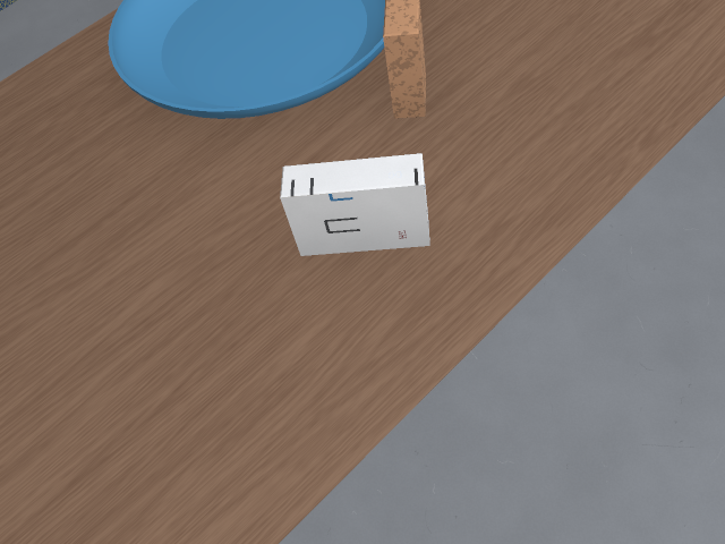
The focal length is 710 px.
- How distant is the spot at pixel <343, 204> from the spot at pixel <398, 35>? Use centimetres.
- 10.3 cm
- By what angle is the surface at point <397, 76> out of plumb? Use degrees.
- 0 deg
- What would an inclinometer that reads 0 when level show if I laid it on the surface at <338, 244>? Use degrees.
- 90 deg
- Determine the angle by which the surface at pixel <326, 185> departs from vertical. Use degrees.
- 89 deg
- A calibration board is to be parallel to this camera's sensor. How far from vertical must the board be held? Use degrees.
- 55 deg
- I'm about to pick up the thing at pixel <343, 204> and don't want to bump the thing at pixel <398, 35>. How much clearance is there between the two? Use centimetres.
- 7.6 cm
